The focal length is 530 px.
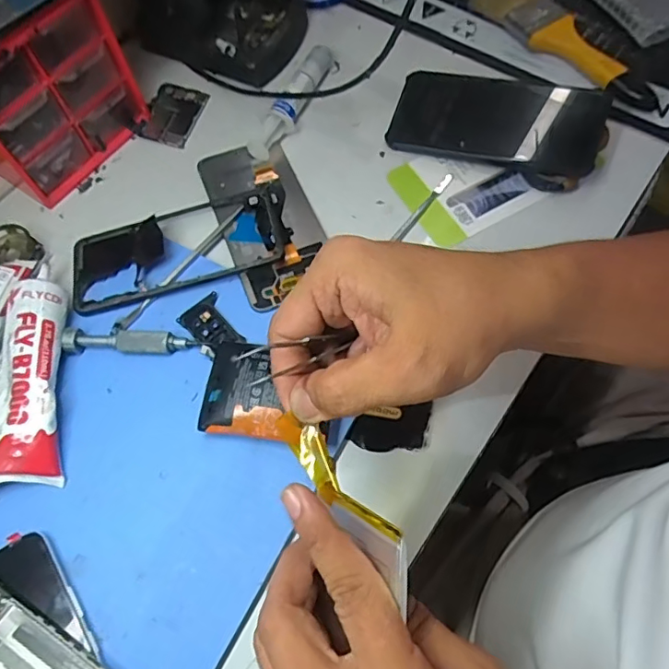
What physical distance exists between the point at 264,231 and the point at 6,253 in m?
0.203

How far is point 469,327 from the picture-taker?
215mm

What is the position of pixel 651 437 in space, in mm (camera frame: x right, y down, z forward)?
(290, 94, 481)

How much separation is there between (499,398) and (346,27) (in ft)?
1.342

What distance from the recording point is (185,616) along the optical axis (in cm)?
30.5

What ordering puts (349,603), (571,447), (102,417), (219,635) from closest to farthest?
(349,603), (219,635), (102,417), (571,447)

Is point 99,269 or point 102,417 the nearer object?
point 102,417

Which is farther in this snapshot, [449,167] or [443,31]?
[443,31]

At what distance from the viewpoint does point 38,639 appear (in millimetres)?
289

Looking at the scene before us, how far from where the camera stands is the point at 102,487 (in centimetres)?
33.9

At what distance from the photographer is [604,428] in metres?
0.486

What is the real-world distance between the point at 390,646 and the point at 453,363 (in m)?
0.106

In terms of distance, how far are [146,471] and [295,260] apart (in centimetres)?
18.2

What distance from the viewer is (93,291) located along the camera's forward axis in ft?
1.307

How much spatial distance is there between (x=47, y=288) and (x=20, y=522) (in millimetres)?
155

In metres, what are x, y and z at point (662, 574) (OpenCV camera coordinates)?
(0.166, 0.122, 0.267)

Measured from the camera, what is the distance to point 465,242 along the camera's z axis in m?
0.415

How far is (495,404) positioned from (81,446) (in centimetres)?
27.7

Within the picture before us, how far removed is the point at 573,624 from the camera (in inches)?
11.22

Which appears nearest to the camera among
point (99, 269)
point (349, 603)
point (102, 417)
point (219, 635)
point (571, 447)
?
point (349, 603)

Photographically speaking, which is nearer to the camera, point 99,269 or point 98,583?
point 98,583

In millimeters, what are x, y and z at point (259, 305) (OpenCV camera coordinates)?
(-55, -21, 384)

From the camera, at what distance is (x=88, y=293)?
0.398 metres
